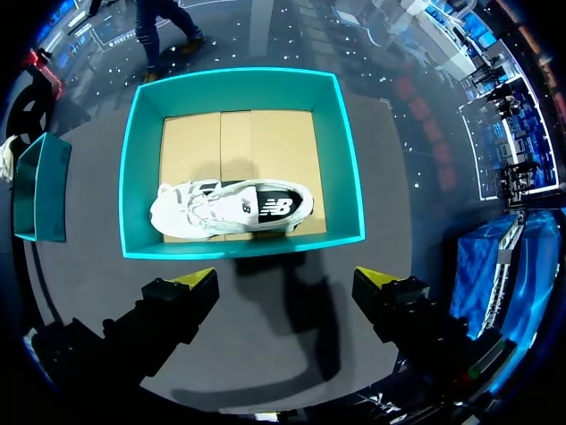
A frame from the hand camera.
Query: Pixel <378, 105> from pixel <438, 204>, distance?
1: 1330 mm
2: 3227 mm
3: 5026 mm
4: 2072 mm
Result: 1
Query: So how far is pixel <246, 306> from pixel <293, 346>?
1: 164 mm
2: 99 mm
Result: 1
Query: What is the range offset of pixel <378, 105> behind pixel <270, 248>?
1: 210 mm
2: 113 mm
Result: 1
Query: Estimate depth: pixel <246, 306>.
1: 368 mm
2: 103 mm
3: 195 mm
Result: 1
